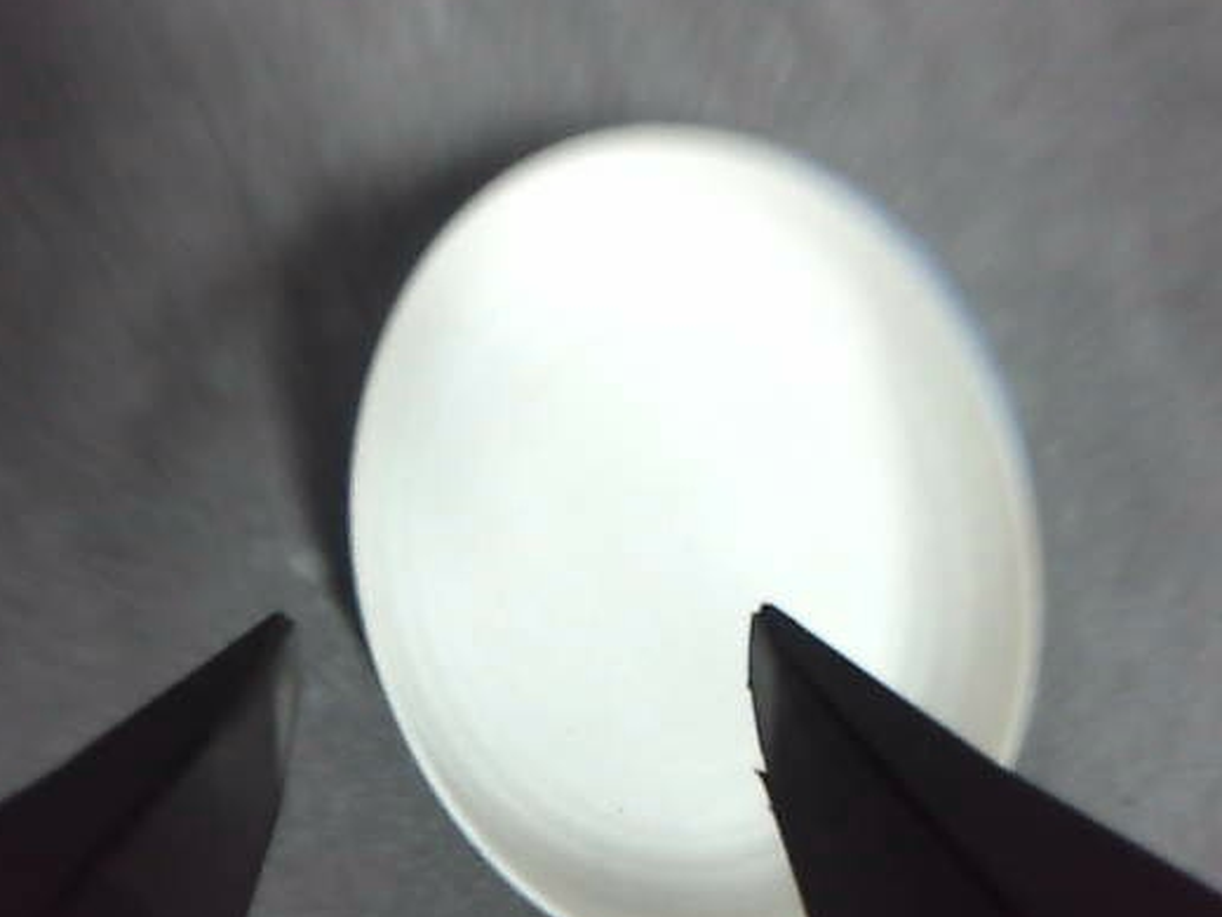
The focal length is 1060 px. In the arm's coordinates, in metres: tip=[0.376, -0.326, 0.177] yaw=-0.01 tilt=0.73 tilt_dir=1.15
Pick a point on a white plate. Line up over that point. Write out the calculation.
White plate: pixel (685, 527)
Spot straight below the gripper: (324, 679)
Offset right in the image: about 0.098 m
Offset up in the image: about 0.041 m
Image right, in the arm's axes = (cos(yaw), sin(yaw)) = (cos(-0.01), sin(-0.01)) = (1.000, -0.010)
Image up, in the arm's axes = (-sin(yaw), cos(yaw)) = (0.010, 1.000)
Move = offset right * image right + offset up * image up = 0.098 * (1.000, -0.010) + 0.041 * (0.010, 1.000) = (0.098, 0.040) m
Target = tip + move = (0.376, -0.326) + (0.098, 0.040) = (0.474, -0.286) m
Length of the move = sqrt(0.098^2 + 0.040^2) = 0.106 m
Lined up before moving (within 0.02 m)? 0.106 >= 0.02, so no
